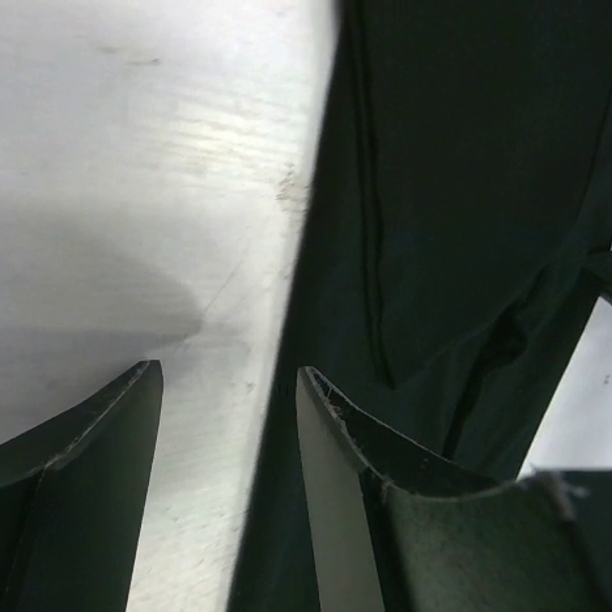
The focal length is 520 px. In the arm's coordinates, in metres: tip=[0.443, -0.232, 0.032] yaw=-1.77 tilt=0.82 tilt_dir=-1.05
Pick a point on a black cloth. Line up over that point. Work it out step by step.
Black cloth: pixel (494, 128)
Where the gripper would land: (195, 352)
Offset right in the image: about 0.149 m
Offset up in the image: about 0.064 m
Image right, in the arm's axes = (cos(yaw), sin(yaw)) = (cos(-1.77), sin(-1.77)) = (-0.198, -0.980)
Image up, in the arm's axes = (-sin(yaw), cos(yaw)) = (0.980, -0.198)
Move = offset right * image right + offset up * image up = 0.149 * (-0.198, -0.980) + 0.064 * (0.980, -0.198) = (0.033, -0.159) m
New position = tip + move = (0.443, -0.232) + (0.033, -0.159) = (0.476, -0.391) m
Distance to move = sqrt(0.033^2 + (-0.159)^2) = 0.162 m
Already lined up (within 0.02 m)? 0.162 >= 0.02, so no
